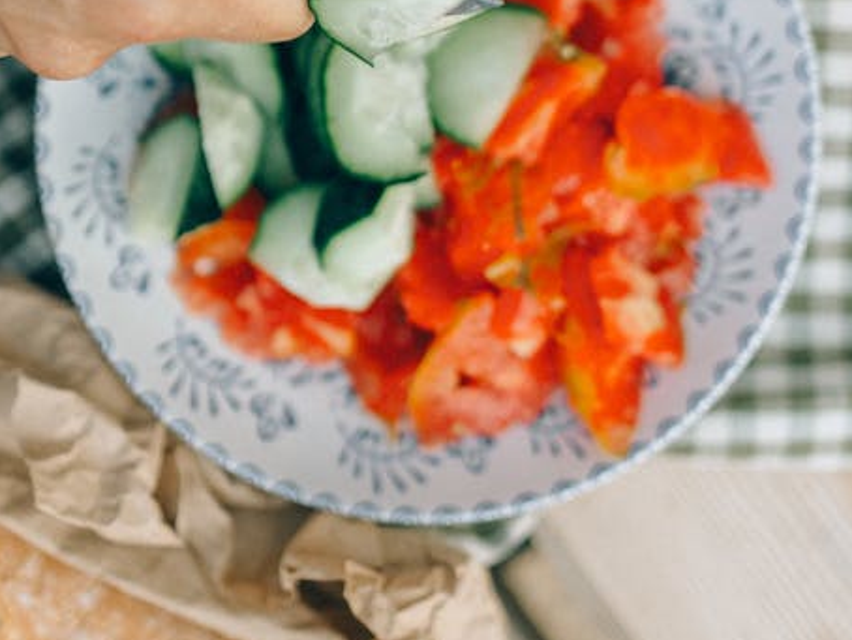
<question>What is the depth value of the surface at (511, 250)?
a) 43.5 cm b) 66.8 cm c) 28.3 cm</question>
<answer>b</answer>
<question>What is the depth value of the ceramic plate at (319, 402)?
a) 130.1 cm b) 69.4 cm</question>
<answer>b</answer>
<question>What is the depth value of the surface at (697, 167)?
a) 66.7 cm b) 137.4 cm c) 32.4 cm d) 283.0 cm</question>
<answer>a</answer>
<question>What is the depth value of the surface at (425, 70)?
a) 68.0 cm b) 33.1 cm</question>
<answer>a</answer>
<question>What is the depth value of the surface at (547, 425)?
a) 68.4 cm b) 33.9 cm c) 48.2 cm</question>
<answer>a</answer>
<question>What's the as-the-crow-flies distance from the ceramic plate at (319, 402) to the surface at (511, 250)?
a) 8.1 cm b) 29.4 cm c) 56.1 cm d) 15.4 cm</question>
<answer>a</answer>
